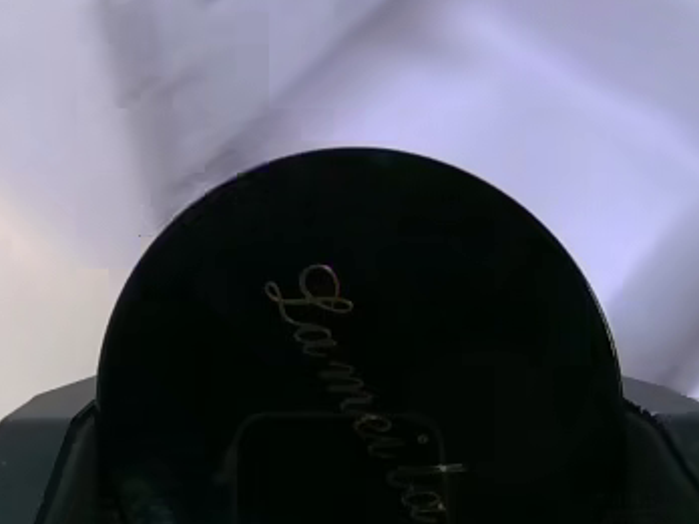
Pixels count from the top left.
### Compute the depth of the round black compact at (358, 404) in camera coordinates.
7.7 cm

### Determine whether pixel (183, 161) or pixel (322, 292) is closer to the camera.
pixel (322, 292)

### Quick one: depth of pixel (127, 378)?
7.4 cm

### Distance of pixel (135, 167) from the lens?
16.9 cm

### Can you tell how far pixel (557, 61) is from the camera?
26.9 cm

